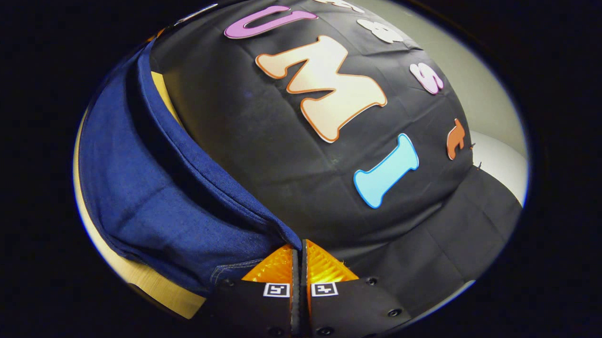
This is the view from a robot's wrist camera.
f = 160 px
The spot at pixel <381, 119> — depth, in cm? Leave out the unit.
42.2
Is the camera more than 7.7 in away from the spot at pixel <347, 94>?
yes
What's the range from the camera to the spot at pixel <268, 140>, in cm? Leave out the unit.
40.2
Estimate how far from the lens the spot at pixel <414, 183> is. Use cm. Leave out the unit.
48.2
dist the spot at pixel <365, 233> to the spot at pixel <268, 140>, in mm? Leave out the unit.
535
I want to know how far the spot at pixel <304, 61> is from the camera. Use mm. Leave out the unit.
361
